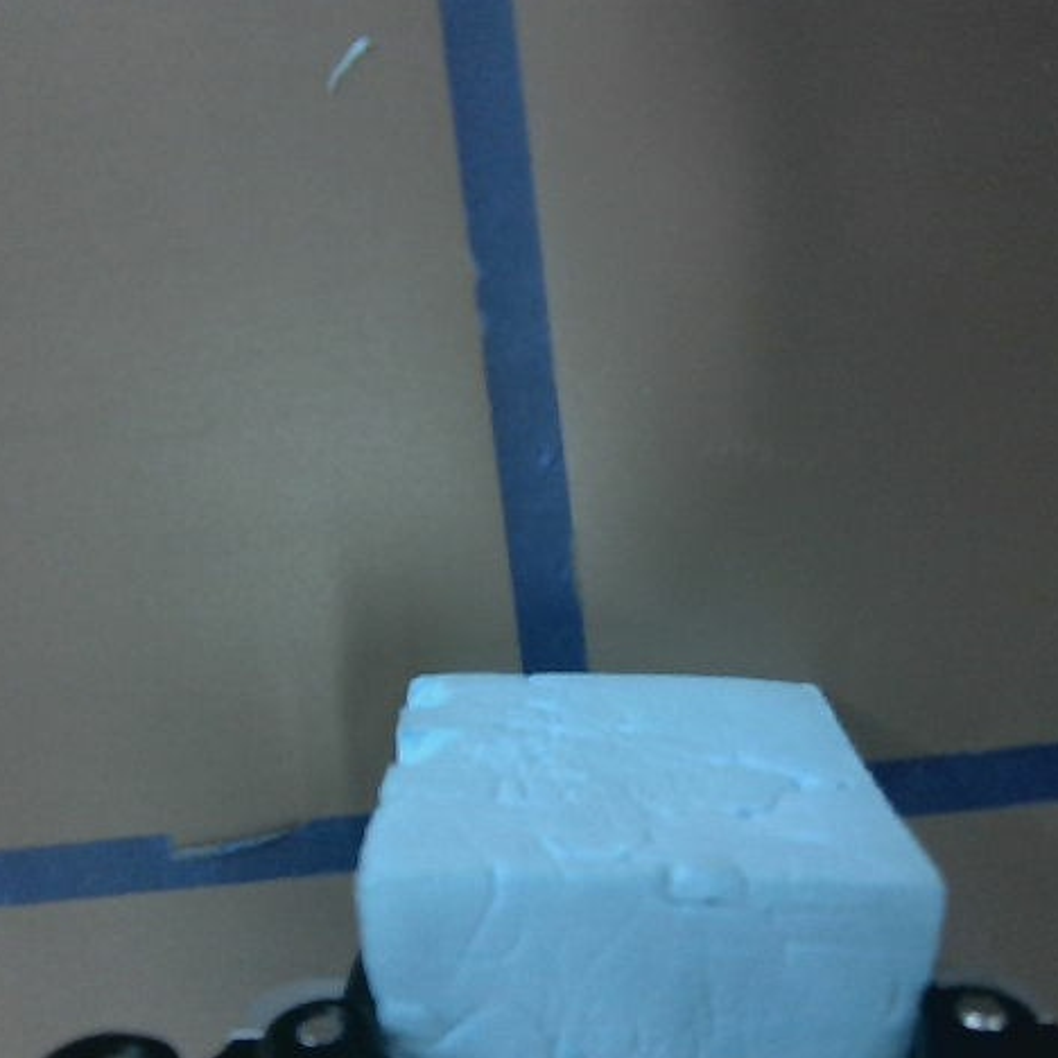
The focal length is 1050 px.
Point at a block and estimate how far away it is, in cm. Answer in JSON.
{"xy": [627, 873], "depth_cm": 10.6}
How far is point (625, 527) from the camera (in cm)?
15.5
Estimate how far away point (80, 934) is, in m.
0.172
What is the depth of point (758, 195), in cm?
14.4
